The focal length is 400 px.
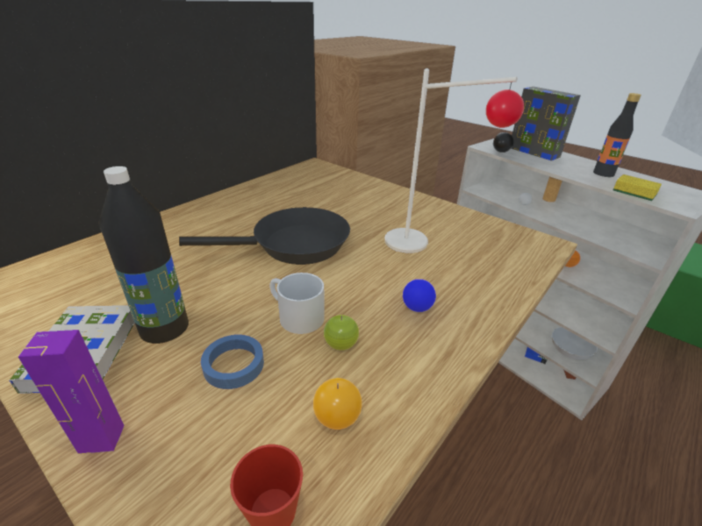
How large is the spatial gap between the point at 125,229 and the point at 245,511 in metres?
0.423

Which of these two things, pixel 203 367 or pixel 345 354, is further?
pixel 345 354

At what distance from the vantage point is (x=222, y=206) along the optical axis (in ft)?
3.913

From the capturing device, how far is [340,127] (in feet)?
5.238

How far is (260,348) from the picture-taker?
0.692 meters

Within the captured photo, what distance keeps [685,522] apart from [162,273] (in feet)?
5.152

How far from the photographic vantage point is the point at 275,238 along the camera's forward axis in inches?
41.00

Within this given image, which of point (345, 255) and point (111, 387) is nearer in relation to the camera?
point (111, 387)

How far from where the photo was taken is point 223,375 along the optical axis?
641 mm

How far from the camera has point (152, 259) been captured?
642 mm

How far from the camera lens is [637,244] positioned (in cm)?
120.6

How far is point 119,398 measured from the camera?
0.629 metres

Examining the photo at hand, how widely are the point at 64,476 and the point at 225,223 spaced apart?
0.696 metres

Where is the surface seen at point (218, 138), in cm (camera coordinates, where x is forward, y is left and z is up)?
(120.6, 39.9, 37.5)

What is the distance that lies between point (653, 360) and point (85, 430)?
2.014 m

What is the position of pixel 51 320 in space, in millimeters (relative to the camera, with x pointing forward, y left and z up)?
(770, 574, -110)

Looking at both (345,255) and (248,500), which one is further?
(345,255)
